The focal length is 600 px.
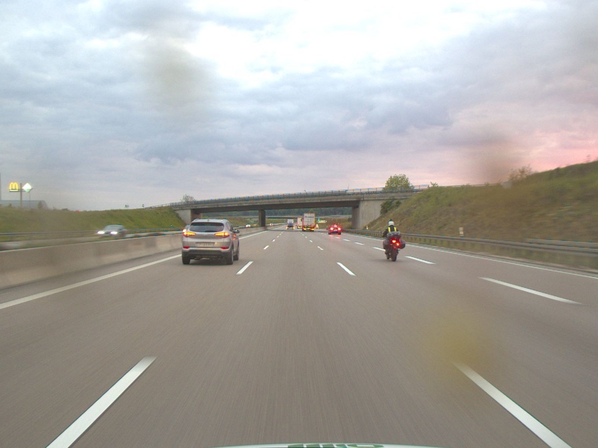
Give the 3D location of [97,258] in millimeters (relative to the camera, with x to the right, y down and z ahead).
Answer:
(-6768, 1121, 20359)

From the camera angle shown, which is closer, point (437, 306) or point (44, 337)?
point (44, 337)

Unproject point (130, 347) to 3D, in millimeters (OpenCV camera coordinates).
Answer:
(-2167, 1523, 7799)

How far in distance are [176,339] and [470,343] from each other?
401 cm

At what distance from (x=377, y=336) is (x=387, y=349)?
3.05 ft

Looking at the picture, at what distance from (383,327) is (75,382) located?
4.86 m

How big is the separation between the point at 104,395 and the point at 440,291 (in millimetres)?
10454

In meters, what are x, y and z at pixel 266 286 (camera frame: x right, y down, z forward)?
(-0.83, 1.53, 15.55)

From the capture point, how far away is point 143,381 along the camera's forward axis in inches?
242

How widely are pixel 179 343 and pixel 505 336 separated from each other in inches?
182

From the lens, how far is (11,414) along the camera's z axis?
5.06 meters

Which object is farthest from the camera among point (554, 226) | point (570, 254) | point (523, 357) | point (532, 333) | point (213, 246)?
point (554, 226)

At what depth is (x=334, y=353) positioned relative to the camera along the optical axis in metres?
7.53

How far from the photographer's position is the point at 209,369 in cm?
674

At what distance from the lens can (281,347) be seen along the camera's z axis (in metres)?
7.85

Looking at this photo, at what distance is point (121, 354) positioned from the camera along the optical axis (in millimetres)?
7406

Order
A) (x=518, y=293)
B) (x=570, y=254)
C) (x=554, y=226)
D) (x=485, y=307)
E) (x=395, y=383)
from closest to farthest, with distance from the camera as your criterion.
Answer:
(x=395, y=383) → (x=485, y=307) → (x=518, y=293) → (x=570, y=254) → (x=554, y=226)

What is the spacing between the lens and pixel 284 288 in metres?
15.0

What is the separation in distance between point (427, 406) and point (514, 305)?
7.57 metres

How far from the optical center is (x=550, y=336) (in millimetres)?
8696

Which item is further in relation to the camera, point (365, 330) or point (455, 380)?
point (365, 330)

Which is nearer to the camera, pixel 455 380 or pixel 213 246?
pixel 455 380

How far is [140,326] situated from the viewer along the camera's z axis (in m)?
9.45
